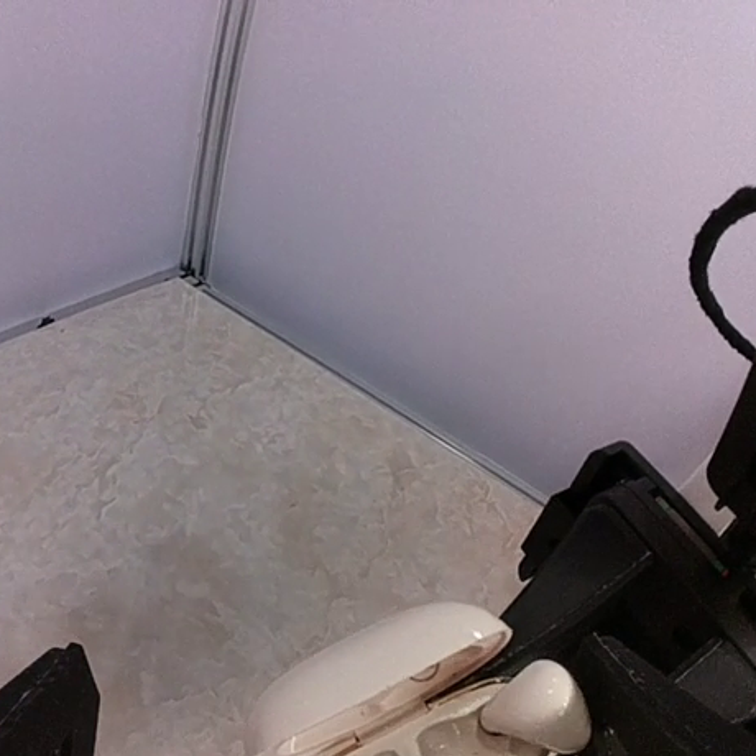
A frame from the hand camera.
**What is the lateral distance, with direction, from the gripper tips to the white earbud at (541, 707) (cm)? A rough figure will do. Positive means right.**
4

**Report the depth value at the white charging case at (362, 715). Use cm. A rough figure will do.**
9

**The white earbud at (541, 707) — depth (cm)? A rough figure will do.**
8

